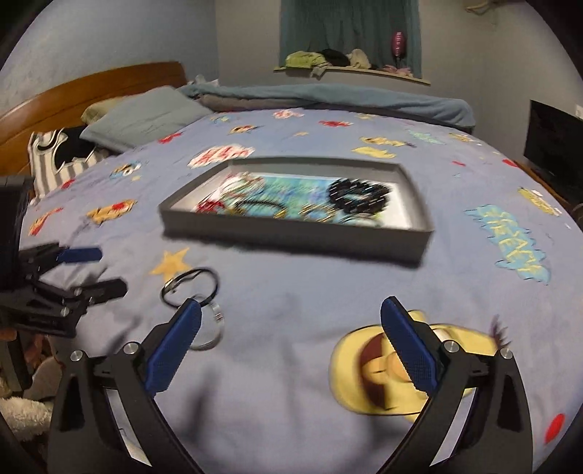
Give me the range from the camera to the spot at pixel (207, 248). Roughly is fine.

~9in

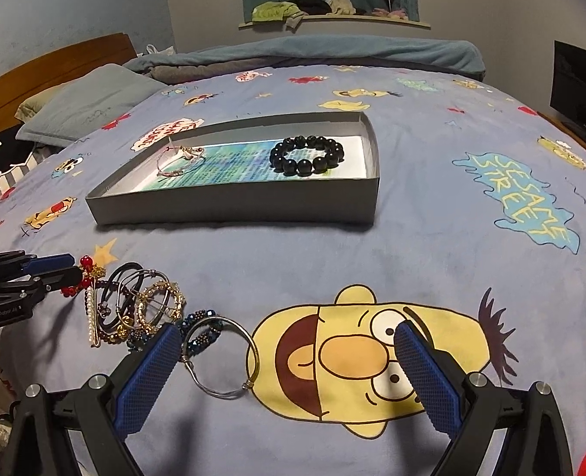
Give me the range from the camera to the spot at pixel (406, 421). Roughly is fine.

~4in

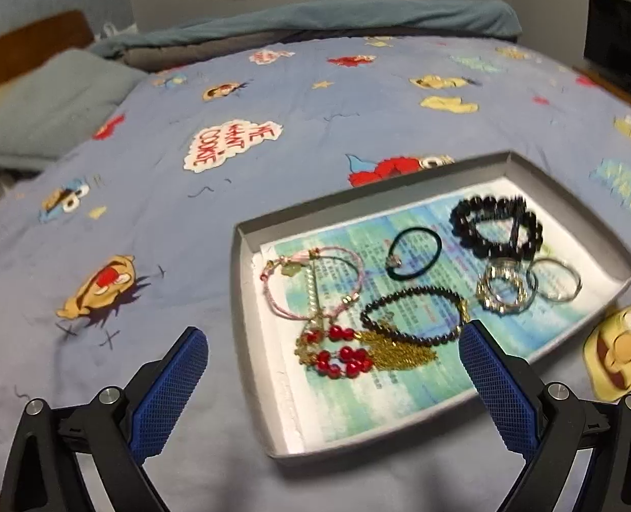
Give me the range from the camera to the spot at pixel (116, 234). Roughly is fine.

~13in

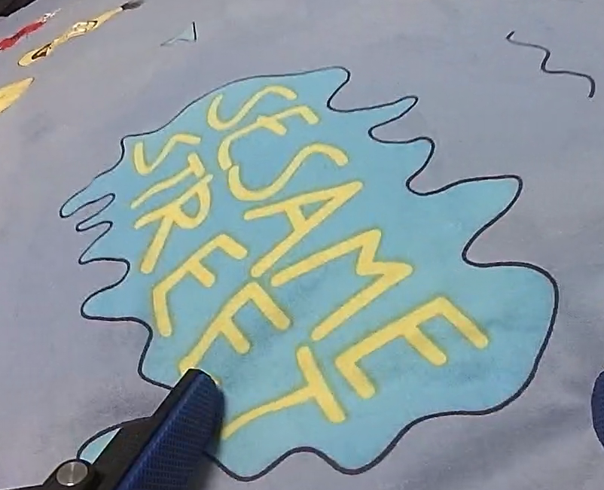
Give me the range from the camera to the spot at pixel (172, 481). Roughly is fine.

~3in

